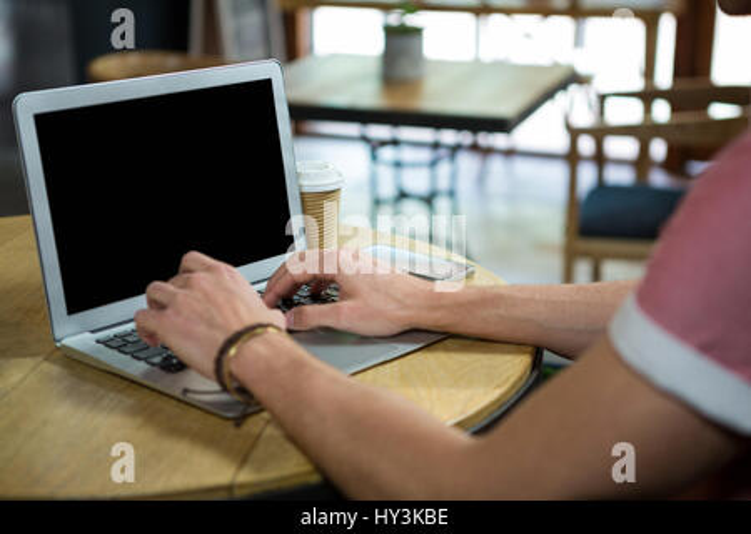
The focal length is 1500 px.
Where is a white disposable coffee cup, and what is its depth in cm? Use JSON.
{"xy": [321, 202], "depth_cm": 193.9}
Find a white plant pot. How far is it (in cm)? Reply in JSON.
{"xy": [403, 55], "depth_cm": 363.2}
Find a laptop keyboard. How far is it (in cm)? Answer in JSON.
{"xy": [171, 359], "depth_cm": 166.6}
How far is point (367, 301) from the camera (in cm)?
174.8
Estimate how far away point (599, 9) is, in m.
4.78
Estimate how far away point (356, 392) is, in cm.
150.9
